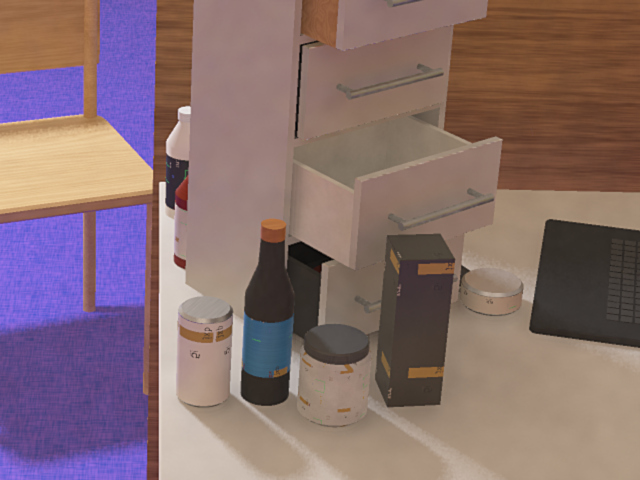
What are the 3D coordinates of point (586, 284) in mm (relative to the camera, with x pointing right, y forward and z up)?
(374, 2487, -62)

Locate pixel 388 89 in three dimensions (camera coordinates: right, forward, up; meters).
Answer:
(0.085, 2.210, 0.188)

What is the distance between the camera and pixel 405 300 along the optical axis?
2.112 metres

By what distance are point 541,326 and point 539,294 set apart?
0.094 meters

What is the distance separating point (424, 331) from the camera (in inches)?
84.09

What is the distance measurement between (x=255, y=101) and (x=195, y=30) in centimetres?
13.8

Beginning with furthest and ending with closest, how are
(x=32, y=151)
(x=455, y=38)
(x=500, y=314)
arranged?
(x=32, y=151) → (x=455, y=38) → (x=500, y=314)

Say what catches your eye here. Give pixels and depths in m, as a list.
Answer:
- bottle (268, 322): 2.110 m
- can (491, 291): 2.398 m

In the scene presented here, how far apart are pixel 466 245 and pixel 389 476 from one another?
644mm

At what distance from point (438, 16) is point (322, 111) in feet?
0.605

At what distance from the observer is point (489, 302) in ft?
7.863

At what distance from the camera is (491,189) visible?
2.298 m

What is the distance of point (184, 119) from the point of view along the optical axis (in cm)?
257.4

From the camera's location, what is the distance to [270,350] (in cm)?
212.7

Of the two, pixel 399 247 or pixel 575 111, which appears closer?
pixel 399 247

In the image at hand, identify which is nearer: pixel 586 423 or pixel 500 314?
pixel 586 423

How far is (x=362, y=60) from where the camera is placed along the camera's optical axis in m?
2.210

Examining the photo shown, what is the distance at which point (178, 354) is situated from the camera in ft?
7.002
